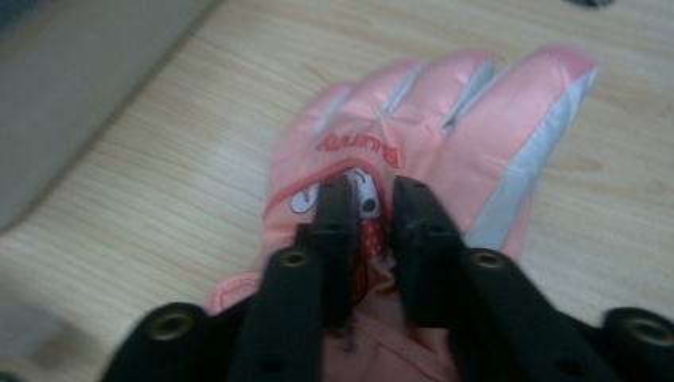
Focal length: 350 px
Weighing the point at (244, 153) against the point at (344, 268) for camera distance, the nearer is the point at (344, 268).
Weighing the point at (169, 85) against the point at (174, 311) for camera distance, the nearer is the point at (174, 311).
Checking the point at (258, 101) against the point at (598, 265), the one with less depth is the point at (598, 265).
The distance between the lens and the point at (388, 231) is 10.8cm.
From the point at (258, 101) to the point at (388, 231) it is 14.5cm.
